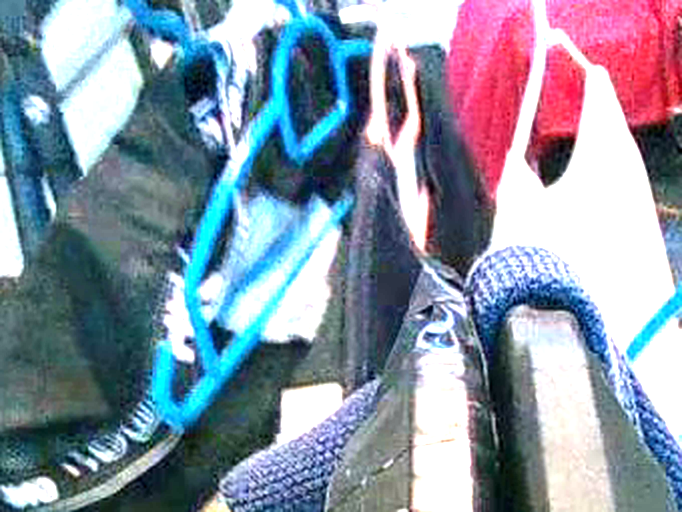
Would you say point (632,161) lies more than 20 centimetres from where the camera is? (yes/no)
yes
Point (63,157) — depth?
Looks like 42.0 centimetres.
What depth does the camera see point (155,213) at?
43.2 centimetres or so.
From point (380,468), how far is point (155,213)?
They're about 37.6 centimetres apart.
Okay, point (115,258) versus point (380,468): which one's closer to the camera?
Closer: point (380,468)
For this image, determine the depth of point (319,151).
Estimated at 44.5 centimetres.
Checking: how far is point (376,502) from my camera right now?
Roughly 6.9 centimetres.
